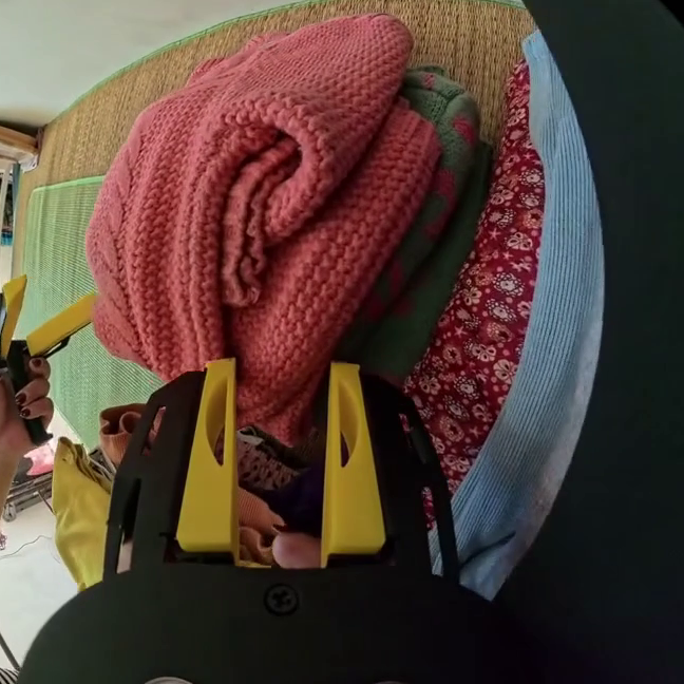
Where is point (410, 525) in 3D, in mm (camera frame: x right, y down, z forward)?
(18, 43, 63)

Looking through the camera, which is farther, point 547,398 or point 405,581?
point 547,398

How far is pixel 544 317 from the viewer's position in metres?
0.139

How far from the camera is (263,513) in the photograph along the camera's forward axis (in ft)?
0.731

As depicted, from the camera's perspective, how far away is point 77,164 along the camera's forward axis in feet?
1.660

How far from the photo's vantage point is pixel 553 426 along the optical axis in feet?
0.433

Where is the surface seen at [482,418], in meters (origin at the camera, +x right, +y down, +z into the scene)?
(0.097, 0.049, 0.189)

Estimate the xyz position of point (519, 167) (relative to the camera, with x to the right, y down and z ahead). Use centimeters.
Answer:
(12.8, -12.2, 17.5)

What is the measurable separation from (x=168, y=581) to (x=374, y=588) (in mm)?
39

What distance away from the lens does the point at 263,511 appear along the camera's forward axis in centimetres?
22.4

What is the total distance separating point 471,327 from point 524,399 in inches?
2.56

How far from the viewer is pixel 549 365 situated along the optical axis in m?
0.135

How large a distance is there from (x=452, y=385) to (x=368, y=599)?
180 millimetres

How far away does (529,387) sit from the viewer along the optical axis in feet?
0.475

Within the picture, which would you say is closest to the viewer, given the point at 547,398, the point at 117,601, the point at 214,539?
the point at 117,601

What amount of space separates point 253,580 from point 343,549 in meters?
0.022

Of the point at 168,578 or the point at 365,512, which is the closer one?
the point at 168,578

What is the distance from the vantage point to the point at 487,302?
0.186m

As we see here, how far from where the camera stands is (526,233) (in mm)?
167

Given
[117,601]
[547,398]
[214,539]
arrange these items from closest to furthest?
[117,601], [214,539], [547,398]

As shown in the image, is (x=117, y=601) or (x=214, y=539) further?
(x=214, y=539)

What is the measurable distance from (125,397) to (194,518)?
619mm
